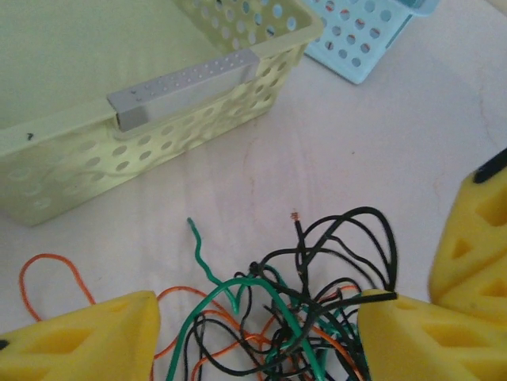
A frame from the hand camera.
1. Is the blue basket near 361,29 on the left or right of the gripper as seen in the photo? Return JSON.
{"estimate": "right"}
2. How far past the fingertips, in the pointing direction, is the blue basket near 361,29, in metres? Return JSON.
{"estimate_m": 0.227}
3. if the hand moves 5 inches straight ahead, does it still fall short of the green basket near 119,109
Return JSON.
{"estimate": false}
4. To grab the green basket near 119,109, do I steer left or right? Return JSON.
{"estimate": "left"}
